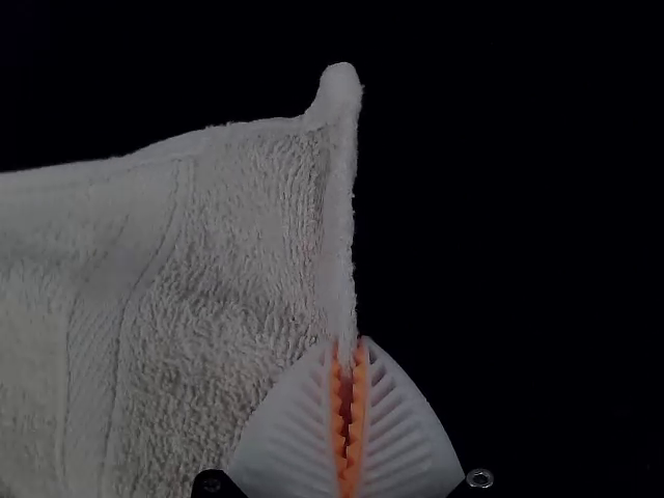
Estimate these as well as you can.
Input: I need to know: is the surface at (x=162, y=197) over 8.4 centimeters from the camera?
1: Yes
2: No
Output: 1
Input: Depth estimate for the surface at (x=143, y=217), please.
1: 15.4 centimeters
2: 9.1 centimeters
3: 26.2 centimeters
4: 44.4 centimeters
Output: 1
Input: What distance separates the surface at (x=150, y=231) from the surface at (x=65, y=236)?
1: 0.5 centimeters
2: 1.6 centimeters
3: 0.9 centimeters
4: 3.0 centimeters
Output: 4
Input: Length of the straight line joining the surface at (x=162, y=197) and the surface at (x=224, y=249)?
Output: 2.6 centimeters
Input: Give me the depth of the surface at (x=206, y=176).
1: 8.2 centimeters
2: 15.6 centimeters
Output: 2
